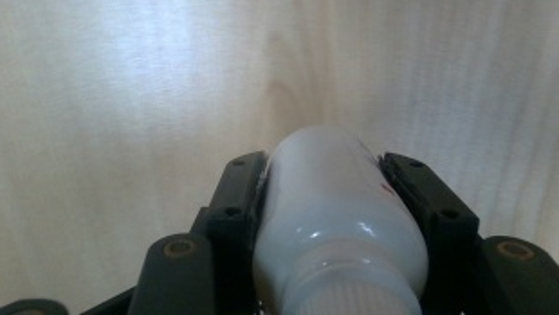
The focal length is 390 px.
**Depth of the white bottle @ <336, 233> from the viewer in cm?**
7.0 cm

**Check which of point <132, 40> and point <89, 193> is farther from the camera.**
Point <89, 193>

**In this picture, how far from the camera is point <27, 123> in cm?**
13.5 cm

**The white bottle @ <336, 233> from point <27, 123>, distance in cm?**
11.9 cm

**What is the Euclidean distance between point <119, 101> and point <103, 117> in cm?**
0.9 cm

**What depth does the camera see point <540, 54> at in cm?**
12.6 cm

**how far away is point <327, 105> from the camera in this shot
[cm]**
13.3 cm

